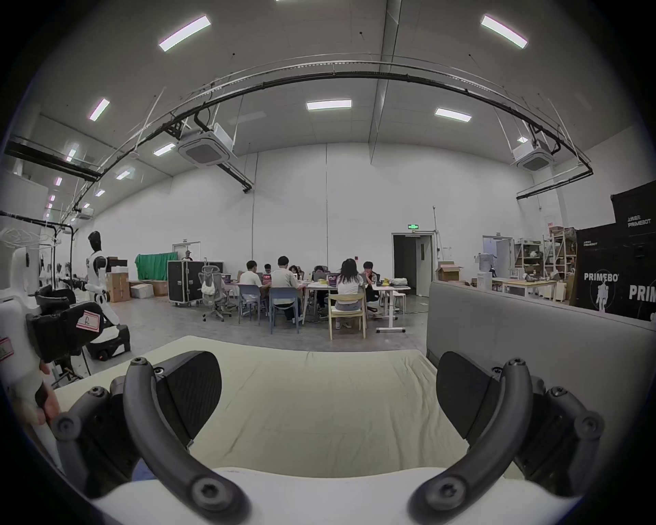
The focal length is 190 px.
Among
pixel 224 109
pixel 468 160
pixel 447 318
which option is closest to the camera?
pixel 447 318

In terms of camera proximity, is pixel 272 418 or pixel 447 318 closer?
pixel 272 418

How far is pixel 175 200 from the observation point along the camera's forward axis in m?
6.79

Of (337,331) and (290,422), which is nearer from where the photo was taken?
(290,422)

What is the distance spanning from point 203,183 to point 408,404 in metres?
9.13

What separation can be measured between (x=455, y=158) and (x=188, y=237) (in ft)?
37.01

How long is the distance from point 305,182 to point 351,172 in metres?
1.62

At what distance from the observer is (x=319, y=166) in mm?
6286

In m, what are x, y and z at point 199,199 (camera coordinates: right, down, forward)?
(-5.332, -2.650, 6.669)

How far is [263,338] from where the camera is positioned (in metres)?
2.83

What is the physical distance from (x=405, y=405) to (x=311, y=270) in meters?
5.66

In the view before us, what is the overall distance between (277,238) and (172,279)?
3.63 metres

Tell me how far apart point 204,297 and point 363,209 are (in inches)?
204.66

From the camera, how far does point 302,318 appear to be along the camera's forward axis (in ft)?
11.96

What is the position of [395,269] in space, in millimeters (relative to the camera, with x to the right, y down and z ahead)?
(2421, 235, 6688)

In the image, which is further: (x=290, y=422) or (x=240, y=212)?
(x=240, y=212)

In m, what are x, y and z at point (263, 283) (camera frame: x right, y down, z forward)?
(-1.332, 0.420, 3.883)

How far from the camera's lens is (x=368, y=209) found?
241.93 inches

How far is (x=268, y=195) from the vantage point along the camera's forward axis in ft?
21.03

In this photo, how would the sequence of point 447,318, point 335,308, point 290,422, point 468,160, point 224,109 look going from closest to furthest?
point 290,422
point 447,318
point 335,308
point 224,109
point 468,160

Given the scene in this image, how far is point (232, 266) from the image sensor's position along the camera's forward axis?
6.50 meters

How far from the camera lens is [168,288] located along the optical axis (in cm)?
436.9

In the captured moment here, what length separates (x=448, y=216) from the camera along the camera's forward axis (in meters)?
5.93
